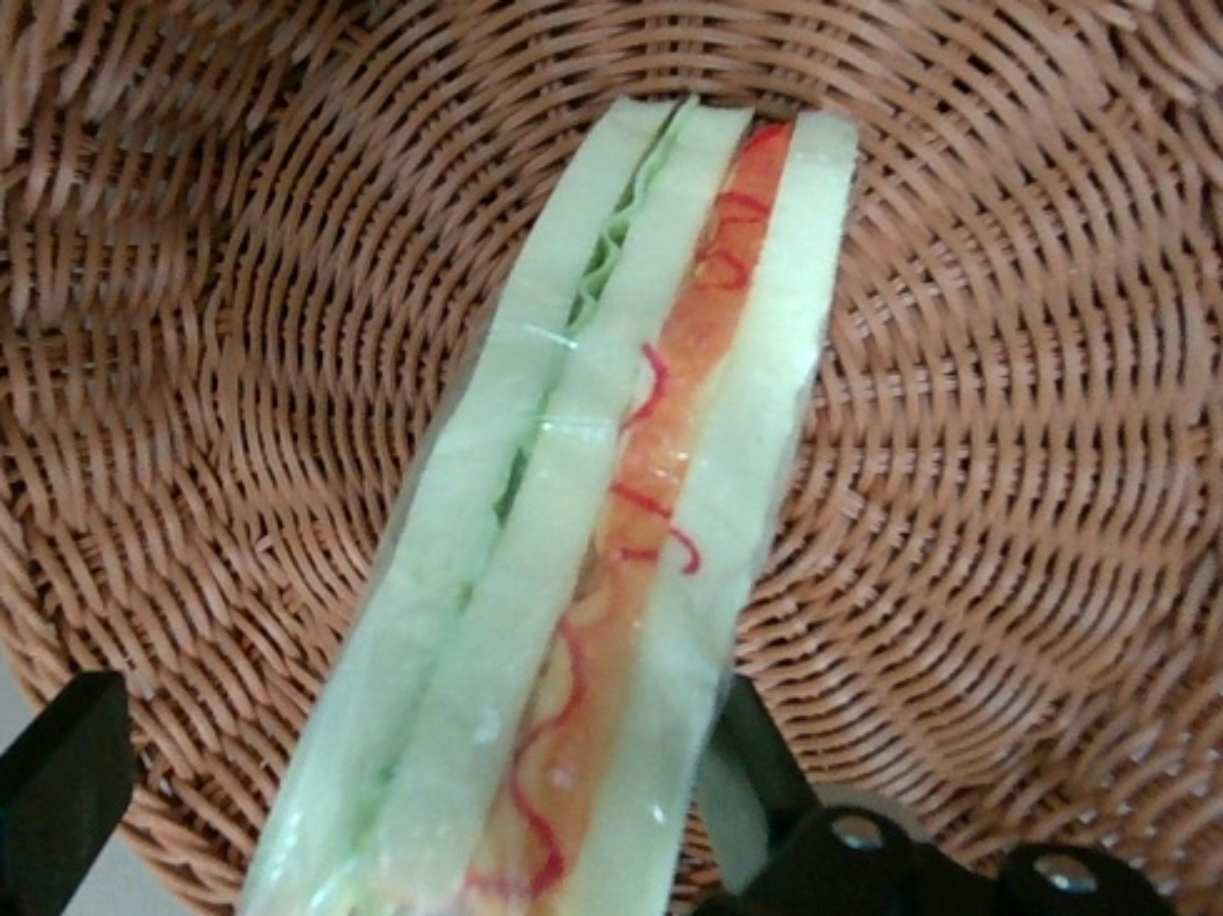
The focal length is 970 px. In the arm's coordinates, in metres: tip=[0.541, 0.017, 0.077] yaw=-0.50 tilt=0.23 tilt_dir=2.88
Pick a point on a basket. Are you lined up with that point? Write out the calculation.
Basket: pixel (313, 36)
Spot straight below the gripper: (422, 686)
Gap right in the image ≈ -0.039 m
Gap up in the image ≈ 0.112 m
Image right, in the arm's axes = (cos(yaw), sin(yaw)) = (cos(-0.50), sin(-0.50)) = (0.878, -0.479)
Image up, in the arm's axes = (-sin(yaw), cos(yaw)) = (0.479, 0.878)
Move = gap right * image right + gap up * image up = -0.039 * (0.878, -0.479) + 0.112 * (0.479, 0.878) = (0.019, 0.117) m
New position = tip + move = (0.541, 0.017) + (0.019, 0.117) = (0.560, 0.134) m
Distance to move = sqrt(0.019^2 + 0.117^2) = 0.119 m
Lined up (within 0.02 m)? 0.119 >= 0.02, so no
